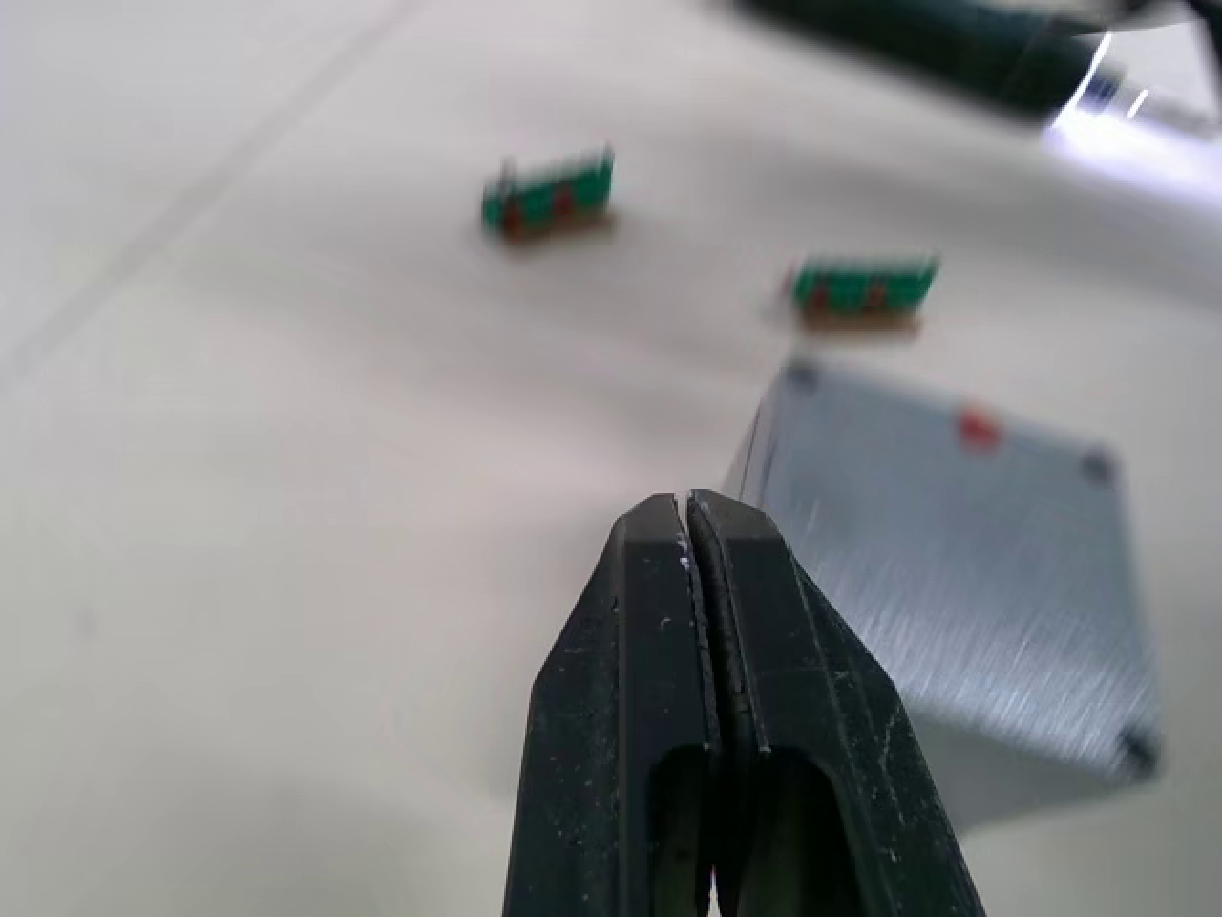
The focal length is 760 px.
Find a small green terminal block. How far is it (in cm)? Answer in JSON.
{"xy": [566, 195], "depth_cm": 25.4}
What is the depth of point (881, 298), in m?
0.251
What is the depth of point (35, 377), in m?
0.201
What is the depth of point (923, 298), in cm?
25.4
